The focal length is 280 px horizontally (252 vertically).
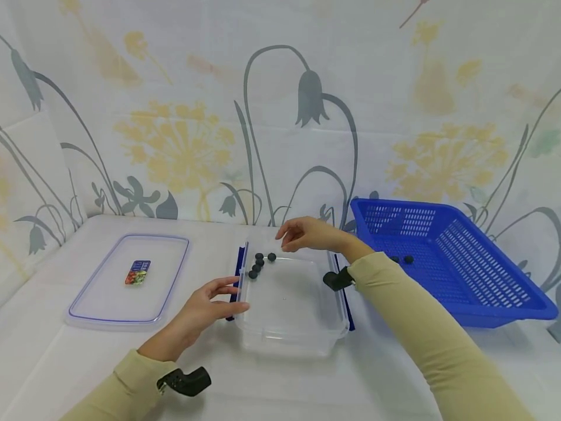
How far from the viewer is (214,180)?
2.202ft

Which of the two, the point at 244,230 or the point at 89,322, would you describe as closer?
the point at 89,322

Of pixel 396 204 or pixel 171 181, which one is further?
pixel 396 204

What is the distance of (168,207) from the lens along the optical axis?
0.731m

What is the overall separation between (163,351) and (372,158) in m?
0.575

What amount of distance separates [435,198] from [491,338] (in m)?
0.355

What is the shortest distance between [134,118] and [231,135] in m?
0.203

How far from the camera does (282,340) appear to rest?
0.489 meters

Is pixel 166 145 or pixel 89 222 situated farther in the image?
pixel 89 222

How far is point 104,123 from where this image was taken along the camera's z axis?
0.576m

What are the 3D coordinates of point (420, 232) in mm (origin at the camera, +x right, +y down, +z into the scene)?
(370, 65, 785)

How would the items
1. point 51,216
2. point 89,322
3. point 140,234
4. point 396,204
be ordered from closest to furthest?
point 89,322, point 51,216, point 140,234, point 396,204

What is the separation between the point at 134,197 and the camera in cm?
69.8

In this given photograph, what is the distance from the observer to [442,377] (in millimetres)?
307

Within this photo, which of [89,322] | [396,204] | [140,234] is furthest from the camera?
[396,204]

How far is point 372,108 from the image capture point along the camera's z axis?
1.906 ft

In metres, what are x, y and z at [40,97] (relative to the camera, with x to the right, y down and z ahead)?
(-0.467, -0.245, 0.519)

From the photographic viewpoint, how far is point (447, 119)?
61.1cm

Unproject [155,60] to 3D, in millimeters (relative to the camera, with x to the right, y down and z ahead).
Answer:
(-225, -300, 498)

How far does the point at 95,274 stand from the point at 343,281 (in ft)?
1.584

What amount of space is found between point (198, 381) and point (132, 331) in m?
0.191

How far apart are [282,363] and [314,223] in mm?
259

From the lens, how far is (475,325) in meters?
0.549
